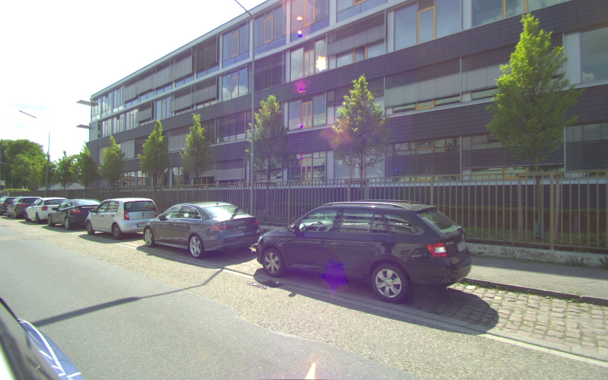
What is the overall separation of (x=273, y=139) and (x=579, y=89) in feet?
32.9

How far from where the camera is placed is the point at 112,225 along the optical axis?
38.1ft

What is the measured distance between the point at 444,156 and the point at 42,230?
18.7 m

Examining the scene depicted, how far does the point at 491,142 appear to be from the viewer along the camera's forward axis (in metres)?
14.8

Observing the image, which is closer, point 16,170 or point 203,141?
point 203,141

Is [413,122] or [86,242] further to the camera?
[413,122]

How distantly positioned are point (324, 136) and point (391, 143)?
974 cm

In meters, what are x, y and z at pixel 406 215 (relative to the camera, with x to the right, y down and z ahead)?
(1.58, 0.38, 4.64)

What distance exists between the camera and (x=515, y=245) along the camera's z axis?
7.10m

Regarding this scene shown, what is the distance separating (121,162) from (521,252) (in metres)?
26.4

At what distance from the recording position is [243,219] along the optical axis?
8321 millimetres

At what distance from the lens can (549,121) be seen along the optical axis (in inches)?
317

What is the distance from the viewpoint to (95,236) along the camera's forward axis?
11.5 m

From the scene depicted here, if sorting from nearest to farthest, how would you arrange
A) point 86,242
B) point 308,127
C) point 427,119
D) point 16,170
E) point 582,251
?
point 582,251, point 86,242, point 427,119, point 308,127, point 16,170

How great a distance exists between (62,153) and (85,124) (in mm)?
19088

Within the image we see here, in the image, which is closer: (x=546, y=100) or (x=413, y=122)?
(x=546, y=100)

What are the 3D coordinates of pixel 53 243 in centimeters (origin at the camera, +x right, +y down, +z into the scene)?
(-740, 160, 950)

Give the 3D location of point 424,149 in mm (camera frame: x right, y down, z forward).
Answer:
(6672, -2013, 16823)

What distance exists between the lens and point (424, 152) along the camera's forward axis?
16.6m

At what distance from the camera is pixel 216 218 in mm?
7924

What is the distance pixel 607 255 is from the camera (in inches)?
243

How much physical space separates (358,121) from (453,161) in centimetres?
794

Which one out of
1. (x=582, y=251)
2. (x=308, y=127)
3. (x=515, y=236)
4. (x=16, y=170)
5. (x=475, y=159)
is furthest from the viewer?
(x=16, y=170)
